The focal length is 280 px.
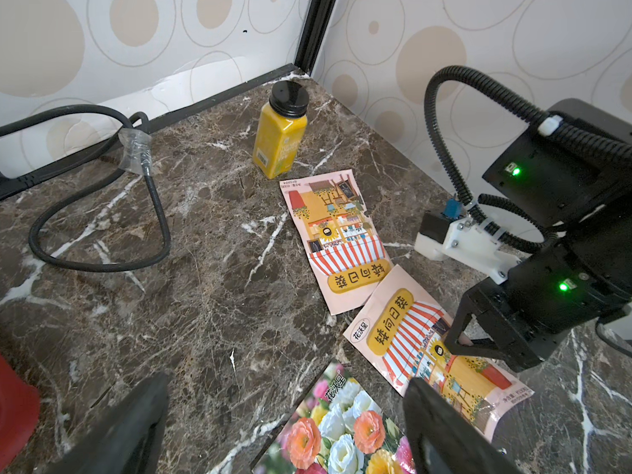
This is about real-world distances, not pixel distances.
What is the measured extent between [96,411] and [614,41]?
0.63 m

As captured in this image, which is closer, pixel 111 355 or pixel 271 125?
pixel 111 355

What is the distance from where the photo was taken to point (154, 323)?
249 mm

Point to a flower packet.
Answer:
(336, 435)

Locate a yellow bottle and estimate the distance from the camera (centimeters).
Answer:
[280,140], 32.1 centimeters

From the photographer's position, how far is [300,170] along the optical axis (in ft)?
1.32

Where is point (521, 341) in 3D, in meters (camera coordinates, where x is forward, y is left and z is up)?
(0.243, -0.157, -0.076)

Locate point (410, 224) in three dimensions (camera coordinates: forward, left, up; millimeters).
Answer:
(426, -132, 17)

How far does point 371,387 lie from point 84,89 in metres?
0.44

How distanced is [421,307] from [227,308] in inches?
9.02

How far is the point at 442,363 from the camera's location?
33.3 cm

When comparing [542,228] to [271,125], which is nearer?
[542,228]

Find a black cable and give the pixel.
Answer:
[98,267]

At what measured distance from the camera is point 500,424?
327 millimetres

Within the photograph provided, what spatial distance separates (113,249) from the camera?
265 millimetres

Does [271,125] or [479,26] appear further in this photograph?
[479,26]

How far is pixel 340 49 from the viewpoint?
0.54 metres

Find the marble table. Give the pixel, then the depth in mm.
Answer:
[209,307], 273 mm

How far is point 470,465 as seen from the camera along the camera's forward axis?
6.7cm

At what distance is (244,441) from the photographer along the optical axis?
0.770 feet

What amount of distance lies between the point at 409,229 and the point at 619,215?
22.1 centimetres
